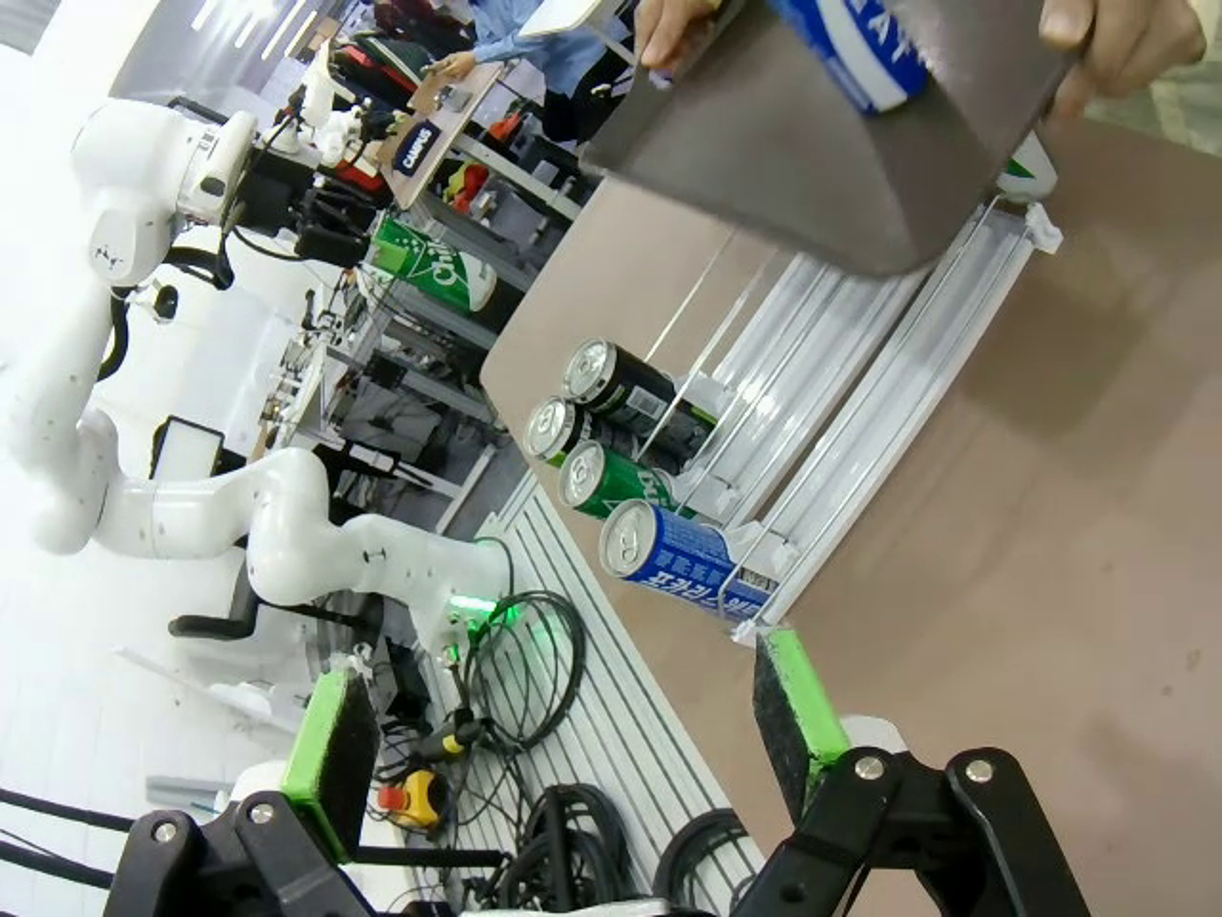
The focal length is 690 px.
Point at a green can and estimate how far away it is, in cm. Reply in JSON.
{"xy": [600, 478], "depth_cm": 48.1}
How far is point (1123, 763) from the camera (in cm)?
27.8
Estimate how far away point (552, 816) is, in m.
0.758
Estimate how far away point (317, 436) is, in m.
2.878
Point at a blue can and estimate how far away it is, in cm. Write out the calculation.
Position in the image: (655, 549)
Edges: (675, 595), (702, 524)
Size in pixels = √((702 - 675)² + (595 - 524)²) = 76 px
Physical size ≈ 5.0 cm
Distance = focal length × physical size / size in pixels = 690 × 5.0 / 76 = 45.4 cm
